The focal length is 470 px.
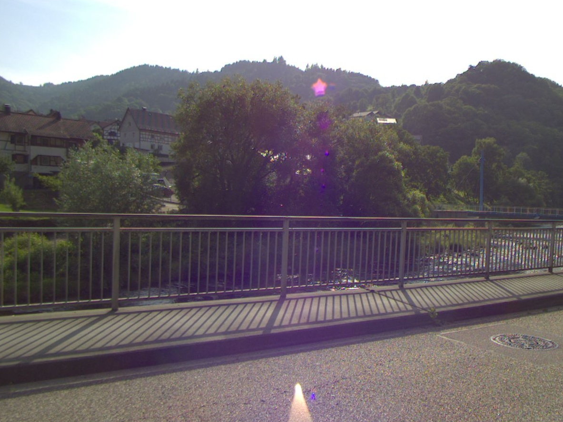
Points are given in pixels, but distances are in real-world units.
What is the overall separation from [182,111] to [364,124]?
22.5 meters

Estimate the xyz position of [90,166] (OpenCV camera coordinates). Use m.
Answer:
(-12.25, -2.74, 31.37)

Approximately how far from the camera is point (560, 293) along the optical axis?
27.2ft

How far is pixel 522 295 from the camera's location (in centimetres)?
769

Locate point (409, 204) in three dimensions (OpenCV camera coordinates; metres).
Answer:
(14.98, -0.68, 53.65)

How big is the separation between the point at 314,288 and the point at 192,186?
4474 centimetres

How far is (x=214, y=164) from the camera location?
1825 inches

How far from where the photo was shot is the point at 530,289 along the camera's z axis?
812 centimetres

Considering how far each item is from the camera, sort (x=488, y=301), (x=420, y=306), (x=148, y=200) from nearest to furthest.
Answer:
(x=420, y=306)
(x=488, y=301)
(x=148, y=200)

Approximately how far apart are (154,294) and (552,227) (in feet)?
30.2

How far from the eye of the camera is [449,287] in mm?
7953

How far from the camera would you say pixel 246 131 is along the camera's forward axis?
4807 centimetres

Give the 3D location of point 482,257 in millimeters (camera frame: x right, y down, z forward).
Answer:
(4182, 927, 9434)

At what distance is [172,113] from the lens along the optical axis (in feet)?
162

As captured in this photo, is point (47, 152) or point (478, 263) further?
point (47, 152)

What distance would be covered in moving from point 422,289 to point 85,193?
28.6 meters

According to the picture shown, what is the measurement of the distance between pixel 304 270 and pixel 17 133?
74083 mm

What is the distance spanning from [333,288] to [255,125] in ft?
128

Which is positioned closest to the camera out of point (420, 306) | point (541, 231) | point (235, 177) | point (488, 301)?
point (420, 306)

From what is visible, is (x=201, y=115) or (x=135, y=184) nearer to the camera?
(x=135, y=184)

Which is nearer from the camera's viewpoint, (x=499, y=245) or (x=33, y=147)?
(x=499, y=245)

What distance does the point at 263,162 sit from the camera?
5119 cm

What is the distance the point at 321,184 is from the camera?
53.6 metres
